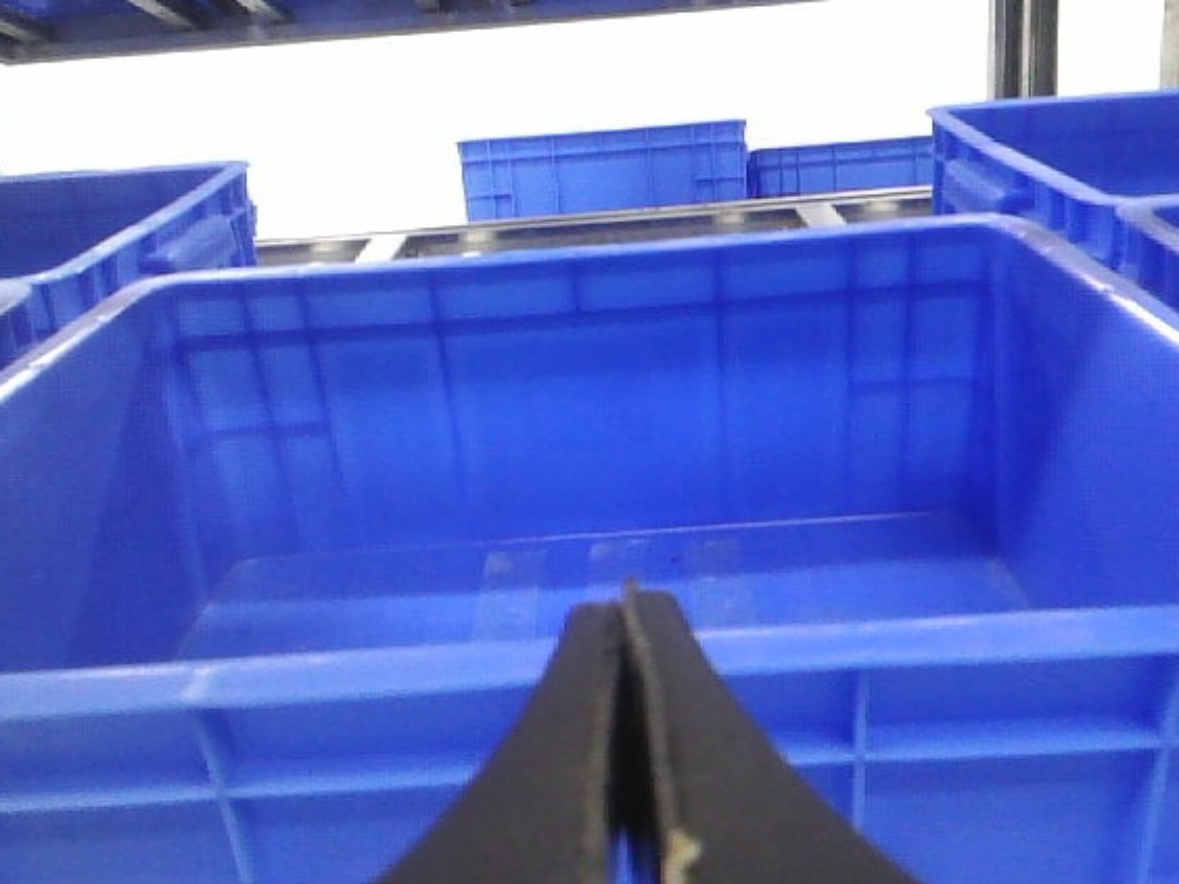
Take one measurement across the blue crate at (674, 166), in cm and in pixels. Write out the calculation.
True size ~ 42.6 cm
Opposite edges: (465, 181), (744, 160)
Size in pixels = sqrt((744 - 465)**2 + (181 - 160)**2) = 280 px
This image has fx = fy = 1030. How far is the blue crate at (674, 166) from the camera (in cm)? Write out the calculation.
Depth = focal length * true size / size in pixels = 1030 * 42.6 / 280 = 156.7 cm
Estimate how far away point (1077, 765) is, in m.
0.225
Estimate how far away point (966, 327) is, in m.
0.514
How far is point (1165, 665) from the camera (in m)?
0.214
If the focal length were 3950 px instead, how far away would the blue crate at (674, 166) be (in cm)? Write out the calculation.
Depth = focal length * true size / size in pixels = 3950 * 42.6 / 280 = 601.0 cm
